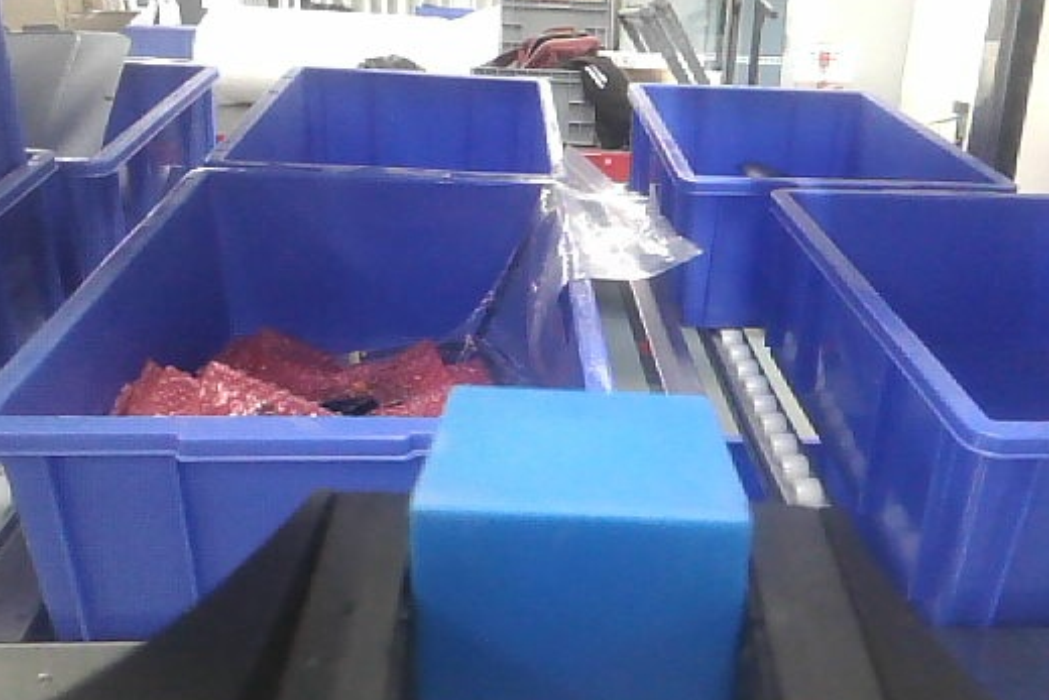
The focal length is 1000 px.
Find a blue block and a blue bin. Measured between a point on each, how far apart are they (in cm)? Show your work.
Blue block: pixel (584, 529), depth ≈ 9.3 cm
Blue bin: pixel (997, 358), depth ≈ 101.0 cm
Offset in the image plane ≈ 45.3 cm
Depth offset = 101.0 - 9.3 = 91.7 cm
Straight-line distance = sqrt(offset in the image plane^2 + depth offset^2) = sqrt(45.3^2 + 91.7^2) = 102.3 cm
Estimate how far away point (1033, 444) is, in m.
0.56
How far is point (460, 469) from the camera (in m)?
0.10
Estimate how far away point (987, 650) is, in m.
0.59
